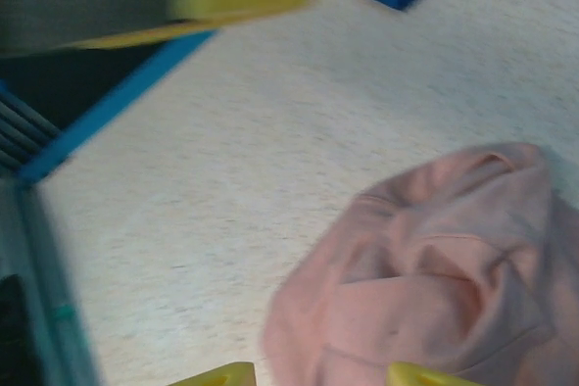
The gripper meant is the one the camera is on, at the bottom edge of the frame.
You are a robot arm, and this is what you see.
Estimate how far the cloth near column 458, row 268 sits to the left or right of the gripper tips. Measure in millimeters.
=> 62 mm to the right.
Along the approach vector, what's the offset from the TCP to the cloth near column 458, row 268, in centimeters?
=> About 8 cm.
